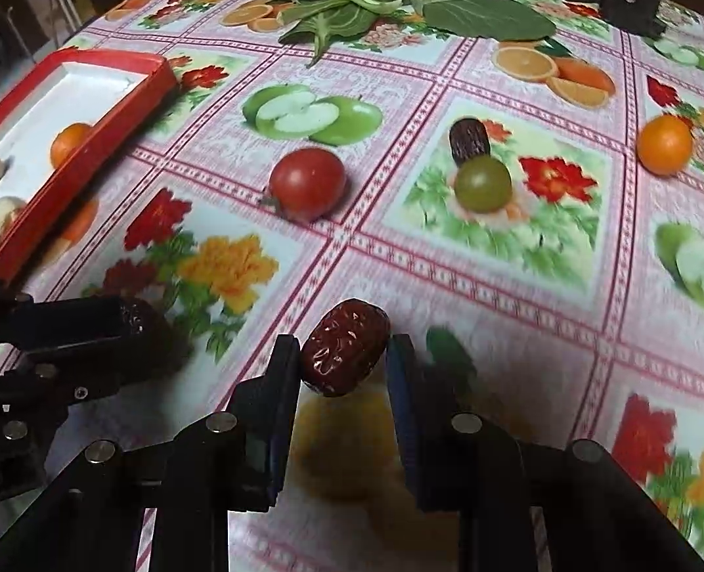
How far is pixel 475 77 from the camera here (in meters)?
0.21

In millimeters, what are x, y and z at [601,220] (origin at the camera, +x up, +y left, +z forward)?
(28, -119, 163)

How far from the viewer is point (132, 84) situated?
0.832ft

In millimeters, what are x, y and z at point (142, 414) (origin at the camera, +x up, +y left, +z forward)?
(-54, 83, 142)

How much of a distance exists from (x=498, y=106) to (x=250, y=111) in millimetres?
145

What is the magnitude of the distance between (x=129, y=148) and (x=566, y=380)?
0.27 m

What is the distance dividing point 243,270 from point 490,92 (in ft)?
0.56

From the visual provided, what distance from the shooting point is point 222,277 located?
0.552ft

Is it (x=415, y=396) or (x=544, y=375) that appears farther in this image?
(x=544, y=375)

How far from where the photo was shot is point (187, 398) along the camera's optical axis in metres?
0.14

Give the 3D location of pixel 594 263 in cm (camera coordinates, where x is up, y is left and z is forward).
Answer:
(0.7, -10.6, 15.4)

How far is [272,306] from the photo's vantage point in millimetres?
160

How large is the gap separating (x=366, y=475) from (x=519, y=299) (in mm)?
88

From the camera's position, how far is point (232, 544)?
119 millimetres

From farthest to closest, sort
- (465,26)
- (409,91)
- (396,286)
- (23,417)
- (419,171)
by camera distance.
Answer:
(465,26) → (409,91) → (419,171) → (396,286) → (23,417)

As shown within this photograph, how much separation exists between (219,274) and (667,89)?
327 millimetres

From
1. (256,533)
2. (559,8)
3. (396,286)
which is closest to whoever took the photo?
(256,533)

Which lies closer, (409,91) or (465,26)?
(409,91)

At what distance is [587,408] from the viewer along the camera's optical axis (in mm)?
129

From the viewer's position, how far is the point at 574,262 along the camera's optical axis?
0.510 ft

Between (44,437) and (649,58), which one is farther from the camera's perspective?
(649,58)

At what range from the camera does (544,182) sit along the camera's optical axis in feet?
0.58

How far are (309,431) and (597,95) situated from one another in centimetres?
25.2
